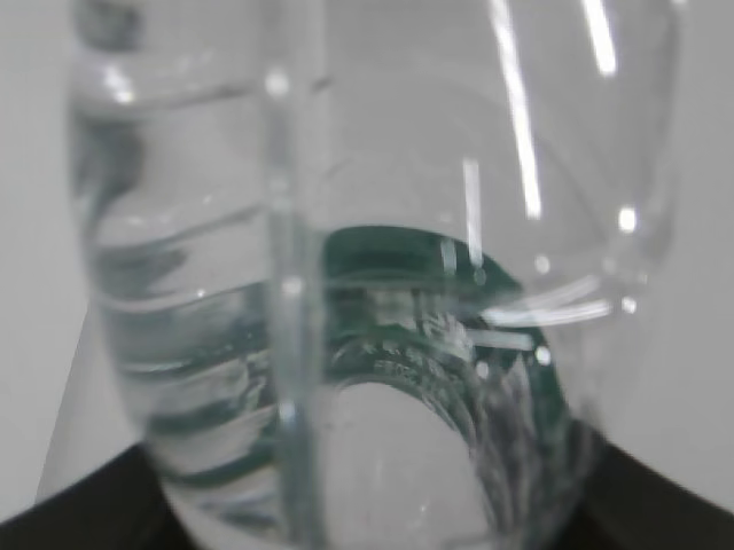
less depth (pixel column 713, row 119 vs pixel column 51, row 152): Pixel column 713, row 119.
nearer item, pixel column 140, row 509 vs pixel column 653, row 403: Pixel column 140, row 509.
depth to pixel column 33, row 123: 43.6 centimetres.
closest between pixel column 85, row 330 and pixel column 56, row 523: Pixel column 56, row 523.
